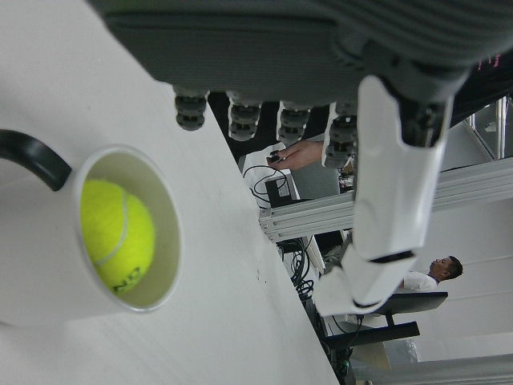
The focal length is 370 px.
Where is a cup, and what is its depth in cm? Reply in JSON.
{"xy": [47, 272], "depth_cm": 16.7}
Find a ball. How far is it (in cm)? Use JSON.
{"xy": [116, 237], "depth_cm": 20.4}
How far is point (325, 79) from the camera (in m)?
0.087
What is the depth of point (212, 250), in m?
0.490
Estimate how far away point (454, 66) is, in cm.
6.8
